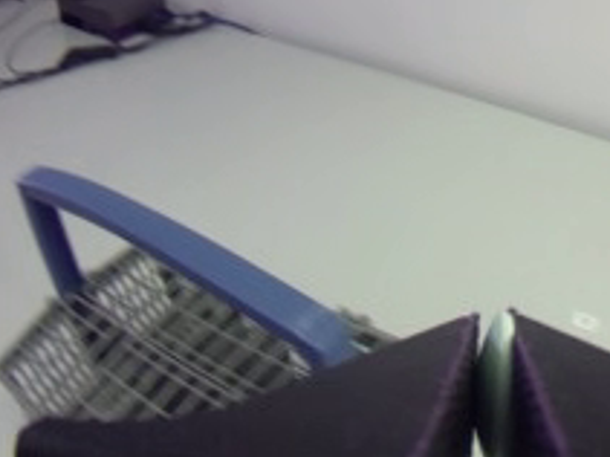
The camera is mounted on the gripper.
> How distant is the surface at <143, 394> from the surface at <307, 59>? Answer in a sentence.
The surface at <143, 394> lies at a distance from the surface at <307, 59> of about 67.4 centimetres.
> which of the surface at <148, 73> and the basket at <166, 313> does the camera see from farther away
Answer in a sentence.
In terms of distance to the camera, between the surface at <148, 73> and the basket at <166, 313> the larger belongs to the surface at <148, 73>.
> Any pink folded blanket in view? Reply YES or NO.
NO.
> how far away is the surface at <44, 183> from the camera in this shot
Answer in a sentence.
The distance from the camera to the surface at <44, 183> comes out to 31.5 centimetres.
